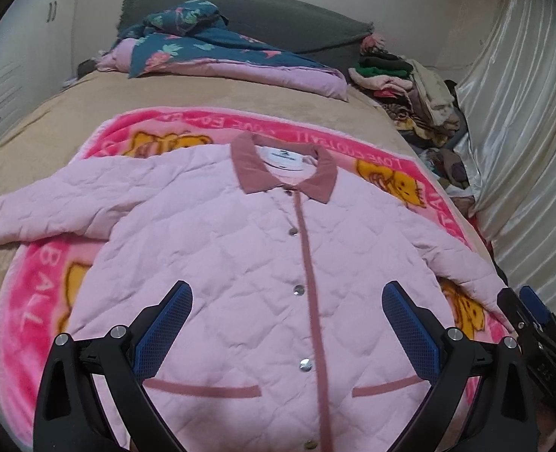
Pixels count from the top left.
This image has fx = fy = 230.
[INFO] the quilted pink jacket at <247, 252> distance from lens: 32 centimeters.
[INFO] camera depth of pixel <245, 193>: 40 centimeters.
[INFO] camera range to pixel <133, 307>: 22 centimeters.
